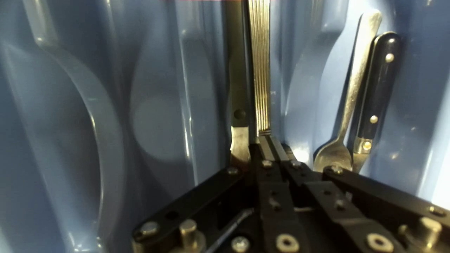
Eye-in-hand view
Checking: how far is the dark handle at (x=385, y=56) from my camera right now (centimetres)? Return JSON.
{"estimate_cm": 15.3}
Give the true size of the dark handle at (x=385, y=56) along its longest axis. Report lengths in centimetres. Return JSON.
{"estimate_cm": 7.0}
